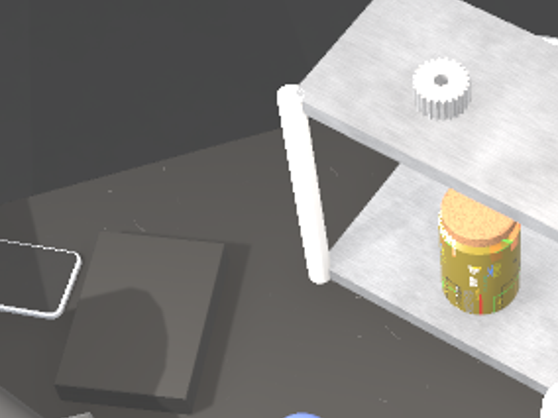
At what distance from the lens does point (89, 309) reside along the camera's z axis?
58.48 inches

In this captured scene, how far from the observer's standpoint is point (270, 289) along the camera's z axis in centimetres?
151.2

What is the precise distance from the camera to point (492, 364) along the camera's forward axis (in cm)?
143.7

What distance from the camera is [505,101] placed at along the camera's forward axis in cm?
128.2

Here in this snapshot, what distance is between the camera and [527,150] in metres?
1.253

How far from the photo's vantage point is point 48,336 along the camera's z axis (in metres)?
1.510

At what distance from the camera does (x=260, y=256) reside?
1.534 meters

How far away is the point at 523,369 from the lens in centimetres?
141.7
